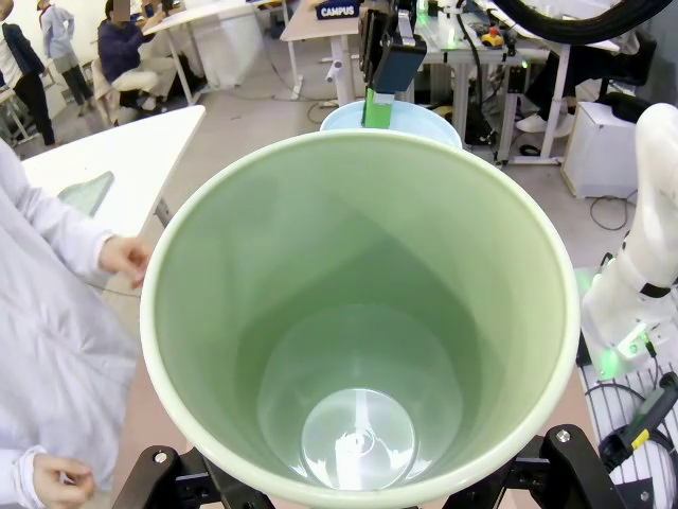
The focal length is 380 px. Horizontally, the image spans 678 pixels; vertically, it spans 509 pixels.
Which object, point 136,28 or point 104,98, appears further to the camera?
point 104,98

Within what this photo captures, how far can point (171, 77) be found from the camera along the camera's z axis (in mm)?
2977

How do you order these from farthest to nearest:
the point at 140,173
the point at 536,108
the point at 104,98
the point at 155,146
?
1. the point at 104,98
2. the point at 536,108
3. the point at 155,146
4. the point at 140,173

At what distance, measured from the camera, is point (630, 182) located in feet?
5.649

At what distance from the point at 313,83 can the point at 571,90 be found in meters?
2.103

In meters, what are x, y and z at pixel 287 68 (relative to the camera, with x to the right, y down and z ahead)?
(-0.505, -1.890, 3.437)

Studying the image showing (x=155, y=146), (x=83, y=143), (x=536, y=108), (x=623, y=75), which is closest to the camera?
(x=155, y=146)

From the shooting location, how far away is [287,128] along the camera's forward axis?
2.606 m

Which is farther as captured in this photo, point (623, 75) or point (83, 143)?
point (623, 75)

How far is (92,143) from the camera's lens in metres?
1.027

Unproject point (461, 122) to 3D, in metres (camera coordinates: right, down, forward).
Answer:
(0.652, -0.737, 1.890)

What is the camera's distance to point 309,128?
2.571 metres

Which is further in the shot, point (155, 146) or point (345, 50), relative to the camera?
point (345, 50)

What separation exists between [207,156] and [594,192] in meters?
2.494

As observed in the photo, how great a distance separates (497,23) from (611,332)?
1761 millimetres

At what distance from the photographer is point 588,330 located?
58.1 cm

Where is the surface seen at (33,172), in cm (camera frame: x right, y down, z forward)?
(-106.2, -30.7, 100.7)

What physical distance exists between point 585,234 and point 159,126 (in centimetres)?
196.3

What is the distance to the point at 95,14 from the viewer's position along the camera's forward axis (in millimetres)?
3281

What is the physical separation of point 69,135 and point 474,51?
411.8 centimetres

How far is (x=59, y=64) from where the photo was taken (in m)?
3.258

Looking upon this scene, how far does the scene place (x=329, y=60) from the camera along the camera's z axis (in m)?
3.439

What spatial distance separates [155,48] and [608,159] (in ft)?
12.083
